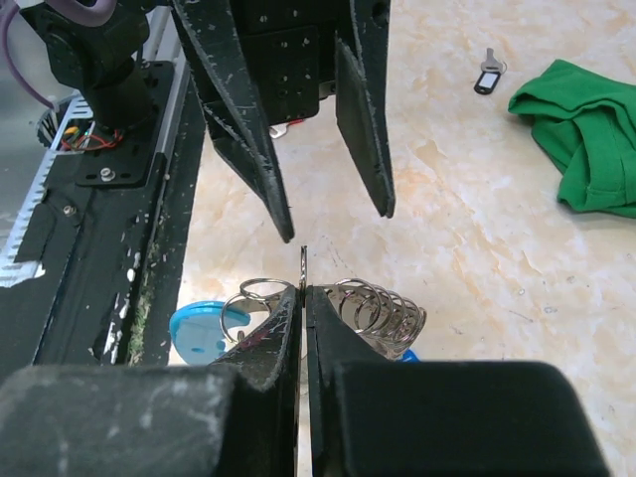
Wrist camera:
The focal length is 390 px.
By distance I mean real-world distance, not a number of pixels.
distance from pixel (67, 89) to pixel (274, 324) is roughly 52.0 centimetres
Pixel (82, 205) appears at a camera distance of 37.8 centimetres.
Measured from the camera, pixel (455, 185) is 38.6 centimetres away.
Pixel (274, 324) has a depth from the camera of 10.3 centimetres.
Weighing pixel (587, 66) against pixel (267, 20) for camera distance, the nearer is pixel (267, 20).
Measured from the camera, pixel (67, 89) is 47.4 centimetres away.
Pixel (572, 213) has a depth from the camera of 36.5 centimetres.
